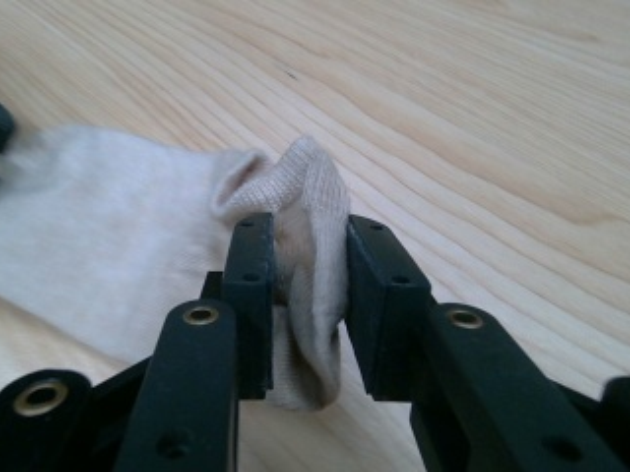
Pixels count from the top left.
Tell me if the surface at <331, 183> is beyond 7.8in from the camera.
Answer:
Nope
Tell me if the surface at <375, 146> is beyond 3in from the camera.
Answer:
Yep
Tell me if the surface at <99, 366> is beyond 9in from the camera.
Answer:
Nope
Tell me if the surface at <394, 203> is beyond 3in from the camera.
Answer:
Yep
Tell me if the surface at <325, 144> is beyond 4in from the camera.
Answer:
Yep
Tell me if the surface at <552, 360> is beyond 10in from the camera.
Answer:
Nope
